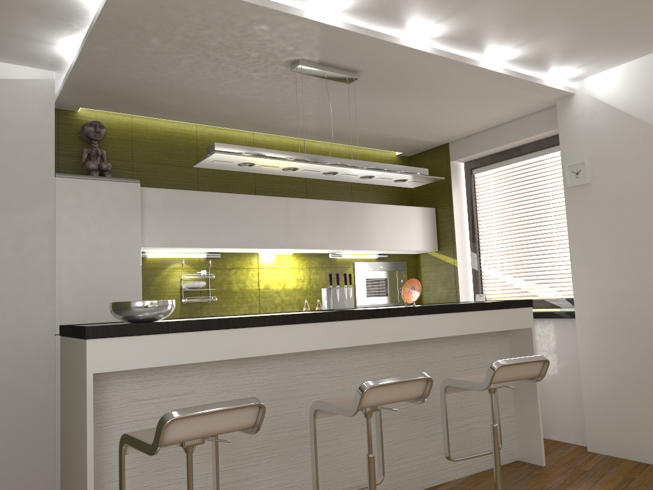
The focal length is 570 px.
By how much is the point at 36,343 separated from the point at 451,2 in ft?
10.2

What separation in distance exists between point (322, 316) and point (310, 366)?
35 cm

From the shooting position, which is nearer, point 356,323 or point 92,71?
point 356,323

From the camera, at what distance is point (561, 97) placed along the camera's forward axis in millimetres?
4374

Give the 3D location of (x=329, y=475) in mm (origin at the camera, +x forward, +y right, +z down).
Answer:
(3150, 16, 1284)

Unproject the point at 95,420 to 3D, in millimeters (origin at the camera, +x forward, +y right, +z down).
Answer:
(2515, -1028, 778)

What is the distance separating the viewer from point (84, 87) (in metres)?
3.72

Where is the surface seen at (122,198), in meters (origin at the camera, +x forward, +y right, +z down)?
(3.81, -1.38, -0.32)

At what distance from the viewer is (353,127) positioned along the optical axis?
4.86 metres

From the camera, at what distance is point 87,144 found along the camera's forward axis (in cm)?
418

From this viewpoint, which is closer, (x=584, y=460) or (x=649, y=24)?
(x=649, y=24)

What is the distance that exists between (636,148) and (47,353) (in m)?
4.09

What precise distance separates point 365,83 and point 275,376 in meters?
2.08

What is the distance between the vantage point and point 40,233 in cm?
351

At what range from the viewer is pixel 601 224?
4105 millimetres

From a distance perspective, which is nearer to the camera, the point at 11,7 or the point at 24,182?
the point at 11,7

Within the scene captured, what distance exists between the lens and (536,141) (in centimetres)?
488

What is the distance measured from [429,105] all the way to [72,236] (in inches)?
108

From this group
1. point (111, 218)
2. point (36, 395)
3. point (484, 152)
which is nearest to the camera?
point (36, 395)

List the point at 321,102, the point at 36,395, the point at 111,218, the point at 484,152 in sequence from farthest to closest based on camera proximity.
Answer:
the point at 484,152 → the point at 321,102 → the point at 111,218 → the point at 36,395

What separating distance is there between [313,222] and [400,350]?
1.63 m

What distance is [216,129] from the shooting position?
4.77m

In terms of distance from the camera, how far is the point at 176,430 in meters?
1.90
